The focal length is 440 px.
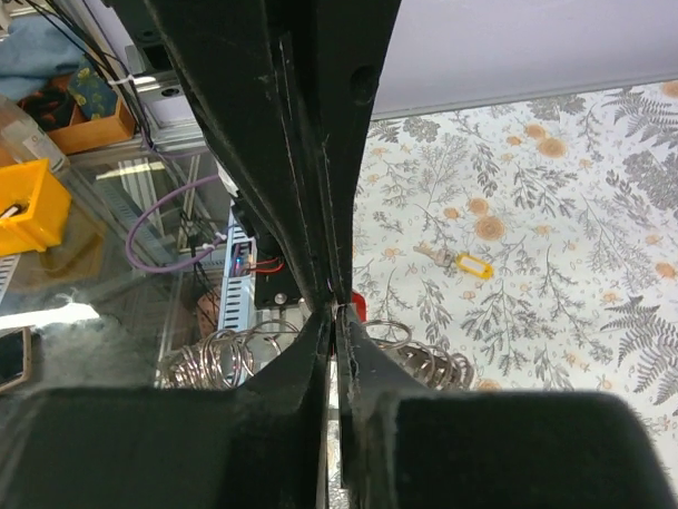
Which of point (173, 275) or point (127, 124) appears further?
point (127, 124)

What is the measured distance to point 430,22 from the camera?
66.9 centimetres

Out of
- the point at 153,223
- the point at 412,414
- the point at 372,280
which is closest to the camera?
the point at 412,414

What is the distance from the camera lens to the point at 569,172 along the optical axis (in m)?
0.62

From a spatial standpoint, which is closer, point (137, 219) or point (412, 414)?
point (412, 414)

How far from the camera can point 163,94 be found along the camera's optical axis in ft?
0.49

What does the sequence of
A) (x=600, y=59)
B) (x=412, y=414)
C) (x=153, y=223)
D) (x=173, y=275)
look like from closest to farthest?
(x=412, y=414)
(x=173, y=275)
(x=153, y=223)
(x=600, y=59)

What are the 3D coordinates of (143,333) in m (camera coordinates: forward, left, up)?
(0.567, 0.257, -0.104)

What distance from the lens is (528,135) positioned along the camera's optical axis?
2.198 ft

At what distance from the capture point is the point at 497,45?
0.70 m

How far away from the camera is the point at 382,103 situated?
0.78 metres

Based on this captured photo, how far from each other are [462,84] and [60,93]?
721mm

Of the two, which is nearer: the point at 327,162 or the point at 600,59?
the point at 327,162

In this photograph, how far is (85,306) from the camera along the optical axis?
23.74 inches

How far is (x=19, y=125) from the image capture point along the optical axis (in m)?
0.68

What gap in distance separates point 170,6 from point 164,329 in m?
0.55

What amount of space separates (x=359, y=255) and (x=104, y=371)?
1.173 ft

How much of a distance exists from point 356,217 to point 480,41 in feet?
1.19

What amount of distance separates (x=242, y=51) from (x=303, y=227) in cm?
5.2

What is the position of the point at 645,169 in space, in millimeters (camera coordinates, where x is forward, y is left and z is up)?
(606, -429, 119)

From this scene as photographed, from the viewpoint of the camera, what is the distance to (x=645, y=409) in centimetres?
44.0

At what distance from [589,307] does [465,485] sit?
1.830ft

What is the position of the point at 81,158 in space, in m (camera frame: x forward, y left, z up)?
(0.781, 0.465, 0.173)
